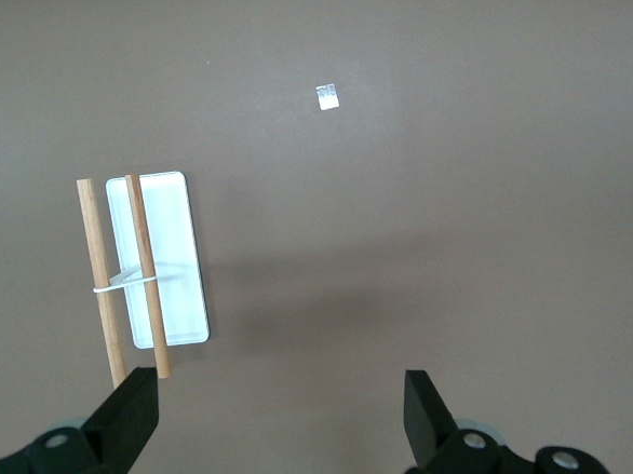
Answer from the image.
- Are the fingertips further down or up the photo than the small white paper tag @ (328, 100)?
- down
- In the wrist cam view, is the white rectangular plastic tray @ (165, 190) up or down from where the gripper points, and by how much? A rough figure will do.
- up 7cm
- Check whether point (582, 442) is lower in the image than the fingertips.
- yes
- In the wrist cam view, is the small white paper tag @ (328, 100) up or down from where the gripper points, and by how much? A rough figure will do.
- up 18cm
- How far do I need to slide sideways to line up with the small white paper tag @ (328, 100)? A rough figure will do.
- right 4cm
